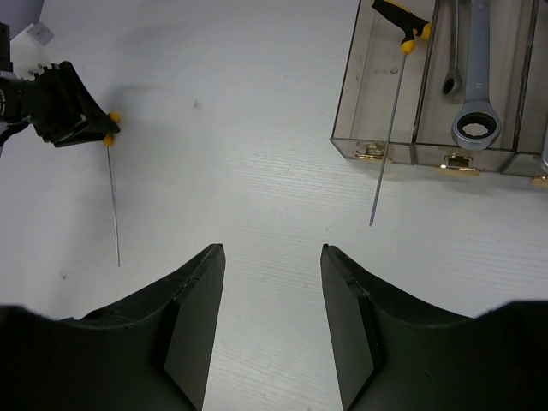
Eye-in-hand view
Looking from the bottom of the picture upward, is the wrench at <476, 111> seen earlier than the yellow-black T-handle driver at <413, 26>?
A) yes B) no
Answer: A
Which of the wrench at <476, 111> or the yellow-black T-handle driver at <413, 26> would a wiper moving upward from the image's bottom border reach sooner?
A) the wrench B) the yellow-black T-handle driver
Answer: A
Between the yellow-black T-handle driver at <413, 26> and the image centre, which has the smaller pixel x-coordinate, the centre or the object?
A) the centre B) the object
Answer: A
